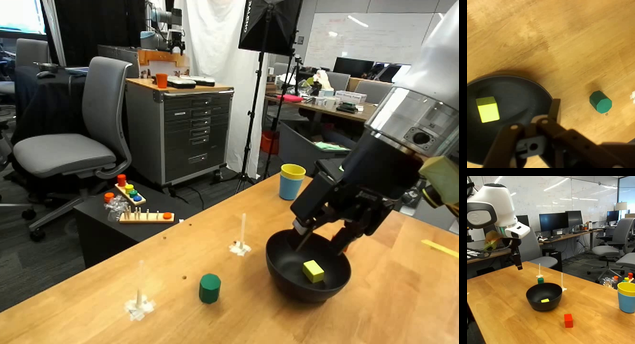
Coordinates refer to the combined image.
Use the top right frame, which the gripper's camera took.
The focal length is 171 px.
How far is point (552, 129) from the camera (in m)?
0.107
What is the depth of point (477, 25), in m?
0.259
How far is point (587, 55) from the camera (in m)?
0.349
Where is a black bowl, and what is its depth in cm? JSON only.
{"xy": [514, 93], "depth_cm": 32.4}
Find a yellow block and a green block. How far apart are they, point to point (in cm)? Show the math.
Yellow block: at (489, 110), depth ≈ 28.9 cm
Green block: at (601, 102), depth ≈ 36.6 cm
Gap in the image plane ≈ 20.2 cm
Depth gap = 36.6 − 28.9 = 7.7 cm
Straight-line distance = √(gap in the image plane² + depth gap²) = √(20.2² + 7.7²) = 21.6 cm
